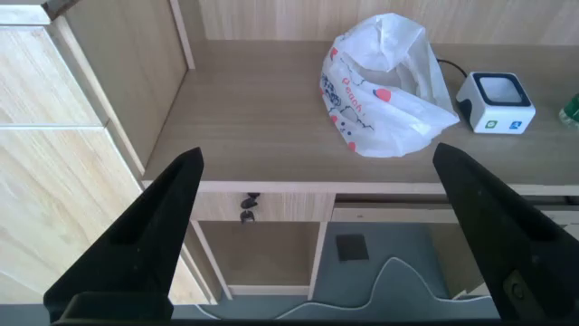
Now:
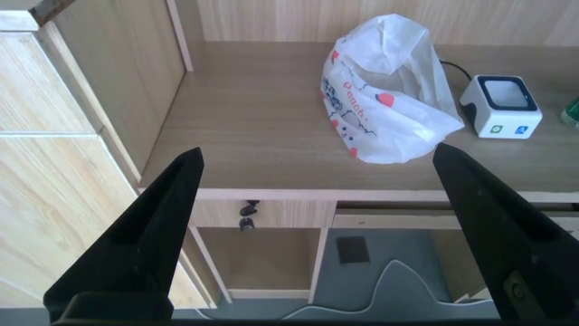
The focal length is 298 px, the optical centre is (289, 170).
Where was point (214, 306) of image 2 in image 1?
[215, 302]
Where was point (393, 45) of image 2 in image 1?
[390, 43]
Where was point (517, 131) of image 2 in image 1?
[512, 126]
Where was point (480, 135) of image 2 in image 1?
[476, 130]
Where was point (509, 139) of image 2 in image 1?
[504, 134]
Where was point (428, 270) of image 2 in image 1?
[426, 267]
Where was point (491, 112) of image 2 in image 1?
[486, 108]
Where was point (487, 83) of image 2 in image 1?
[482, 80]
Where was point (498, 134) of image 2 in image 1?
[492, 129]
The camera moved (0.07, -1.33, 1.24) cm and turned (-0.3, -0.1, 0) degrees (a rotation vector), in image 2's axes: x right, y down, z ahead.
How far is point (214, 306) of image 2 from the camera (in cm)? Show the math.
Match in image 1: (215, 302)
Lens distortion: small
Without the rotation = (215, 302) rotated by (0.3, 0.1, 0) degrees = (216, 300)
Parallax in y = 300 - 306 = -6 px, too small to triangulate
Estimated depth: about 96.2 cm
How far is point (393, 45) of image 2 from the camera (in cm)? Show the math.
Match in image 1: (390, 43)
Lens distortion: small
Without the rotation = (390, 43) rotated by (0.3, 0.1, 0) degrees = (391, 41)
Parallax in y = 41 - 45 = -4 px, too small to triangulate
Estimated depth: about 63.5 cm
